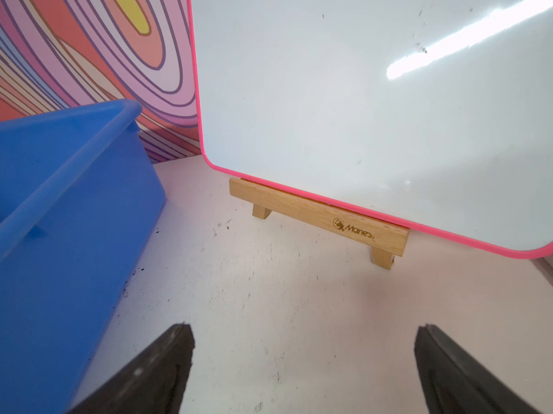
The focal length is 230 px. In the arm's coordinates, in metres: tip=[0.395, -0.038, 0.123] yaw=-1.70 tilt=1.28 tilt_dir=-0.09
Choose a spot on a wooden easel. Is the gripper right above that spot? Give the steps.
Wooden easel: pixel (322, 218)
Spot straight below the gripper: (327, 398)
Gap right in the image ≈ 0.004 m
Gap up in the image ≈ 0.117 m
Image right, in the arm's axes = (cos(yaw), sin(yaw)) = (cos(-1.70), sin(-1.70)) = (-0.129, -0.992)
Image up, in the arm's axes = (-sin(yaw), cos(yaw)) = (0.992, -0.129)
Move = gap right × image right + gap up × image up = 0.004 × (-0.129, -0.992) + 0.117 × (0.992, -0.129) = (0.116, -0.019) m
Target = tip + move = (0.395, -0.038) + (0.116, -0.019) = (0.511, -0.057) m
Length of the move = √(0.116² + (-0.019)²) = 0.118 m
Lined up (within 0.02 m)? 0.118 ≥ 0.02, so no
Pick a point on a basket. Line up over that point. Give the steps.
Basket: pixel (58, 178)
Spot straight below the gripper: (327, 398)
Gap right in the image ≈ -0.201 m
Gap up in the image ≈ 0.112 m
Image right, in the arm's axes = (cos(yaw), sin(yaw)) = (cos(-1.70), sin(-1.70)) = (-0.129, -0.992)
Image up, in the arm's axes = (-sin(yaw), cos(yaw)) = (0.992, -0.129)
Move = gap right × image right + gap up × image up = -0.201 × (-0.129, -0.992) + 0.112 × (0.992, -0.129) = (0.137, 0.185) m
Target = tip + move = (0.395, -0.038) + (0.137, 0.185) = (0.532, 0.147) m
Length of the move = √(0.137² + 0.185²) = 0.230 m
Lined up already (within 0.02 m)? 0.230 ≥ 0.02, so no
